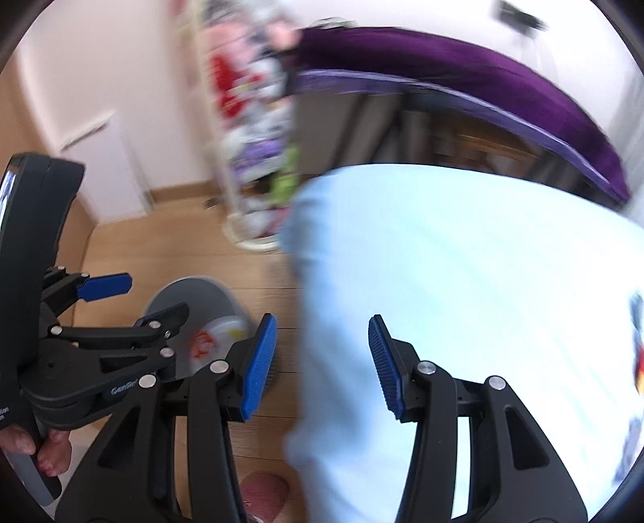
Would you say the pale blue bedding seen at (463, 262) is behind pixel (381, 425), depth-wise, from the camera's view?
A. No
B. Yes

B.

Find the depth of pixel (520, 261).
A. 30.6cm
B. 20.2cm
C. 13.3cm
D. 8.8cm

B.

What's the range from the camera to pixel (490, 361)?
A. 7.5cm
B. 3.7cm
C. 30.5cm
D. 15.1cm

D.

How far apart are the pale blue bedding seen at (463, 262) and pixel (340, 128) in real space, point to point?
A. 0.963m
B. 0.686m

B.

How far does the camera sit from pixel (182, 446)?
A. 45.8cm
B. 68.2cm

A.

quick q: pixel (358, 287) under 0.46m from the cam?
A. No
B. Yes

B.

